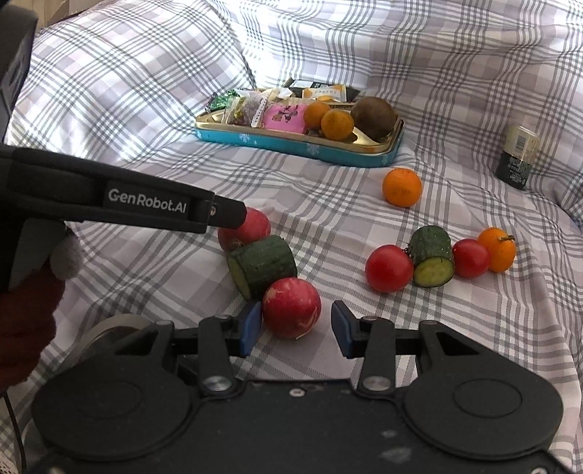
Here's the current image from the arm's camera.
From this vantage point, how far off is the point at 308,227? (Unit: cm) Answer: 22.8cm
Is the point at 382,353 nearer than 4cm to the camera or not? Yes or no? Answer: no
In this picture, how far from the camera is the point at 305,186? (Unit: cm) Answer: 28.7cm
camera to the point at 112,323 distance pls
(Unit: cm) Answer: 15.3cm
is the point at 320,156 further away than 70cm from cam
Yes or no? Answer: no
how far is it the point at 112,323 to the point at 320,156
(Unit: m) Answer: 0.277m
